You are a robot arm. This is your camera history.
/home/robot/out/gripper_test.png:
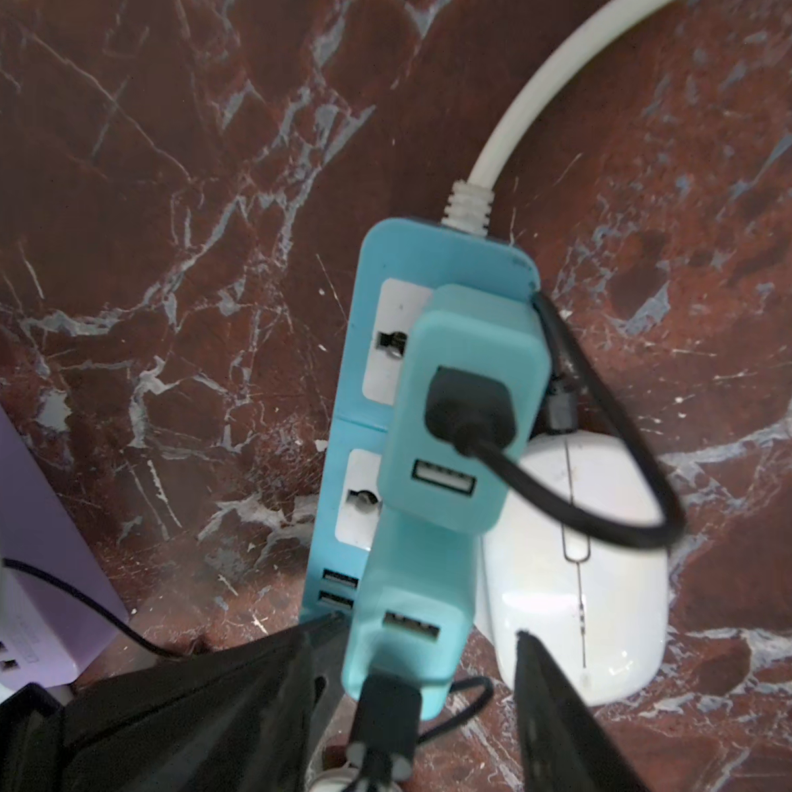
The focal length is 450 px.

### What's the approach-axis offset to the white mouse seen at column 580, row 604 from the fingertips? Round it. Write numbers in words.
four centimetres

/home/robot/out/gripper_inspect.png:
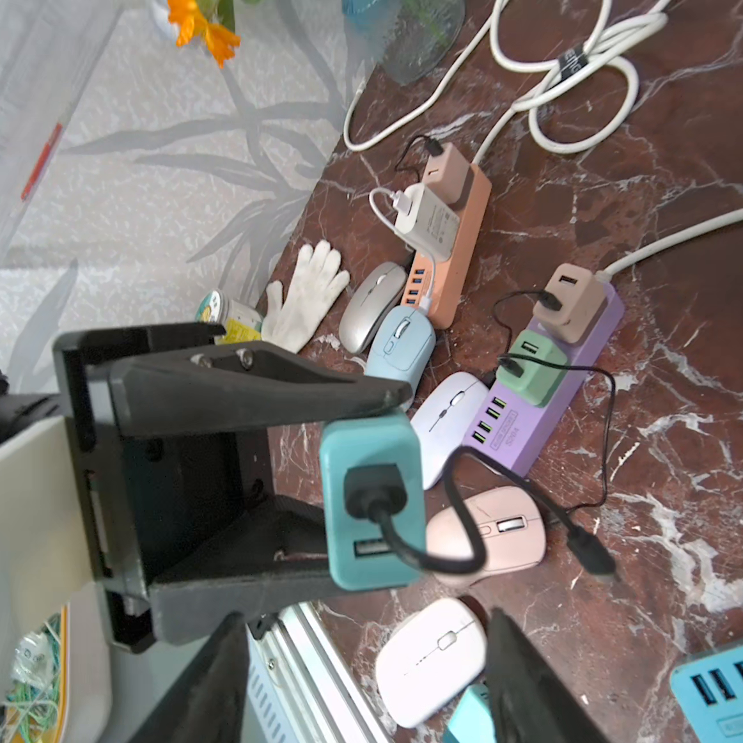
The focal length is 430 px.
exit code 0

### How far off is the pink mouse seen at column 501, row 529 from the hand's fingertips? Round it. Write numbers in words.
twenty-six centimetres

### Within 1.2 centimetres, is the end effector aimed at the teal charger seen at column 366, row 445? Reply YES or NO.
NO

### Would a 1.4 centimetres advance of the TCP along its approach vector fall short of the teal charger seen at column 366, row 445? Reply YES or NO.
YES

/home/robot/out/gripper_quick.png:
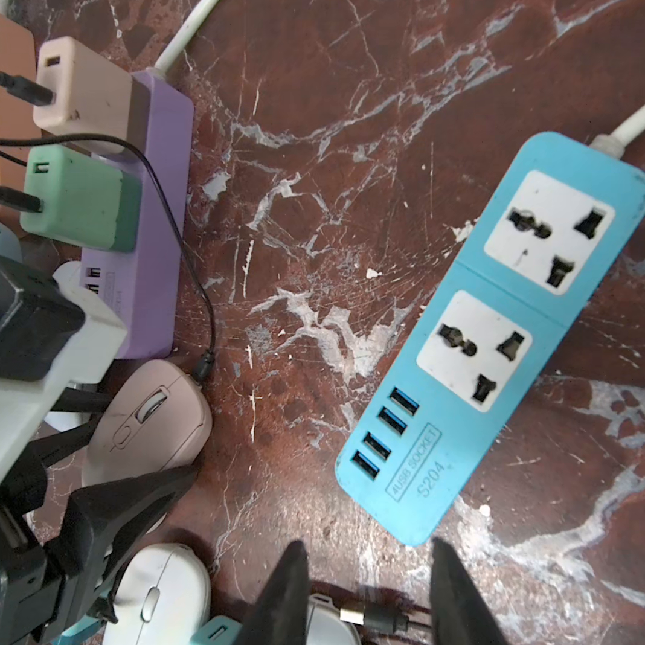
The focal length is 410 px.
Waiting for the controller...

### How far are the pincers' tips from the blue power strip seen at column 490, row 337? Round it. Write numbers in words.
nine centimetres

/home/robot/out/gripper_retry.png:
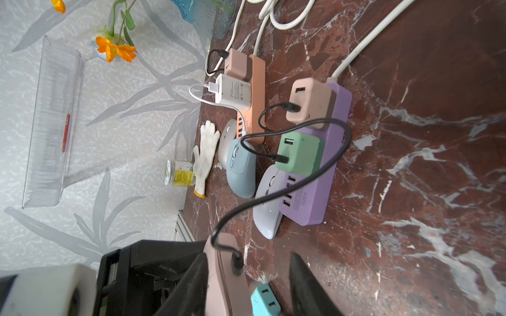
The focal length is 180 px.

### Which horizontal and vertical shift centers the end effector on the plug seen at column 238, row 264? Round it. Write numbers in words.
one centimetre left, then two centimetres down

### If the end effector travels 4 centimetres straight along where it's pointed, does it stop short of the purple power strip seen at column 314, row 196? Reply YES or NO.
YES

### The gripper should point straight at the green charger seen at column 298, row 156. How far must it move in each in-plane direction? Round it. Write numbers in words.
five centimetres right, then one centimetre up

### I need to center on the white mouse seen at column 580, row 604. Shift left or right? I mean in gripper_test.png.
right

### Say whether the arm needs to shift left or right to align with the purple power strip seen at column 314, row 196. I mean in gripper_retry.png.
right

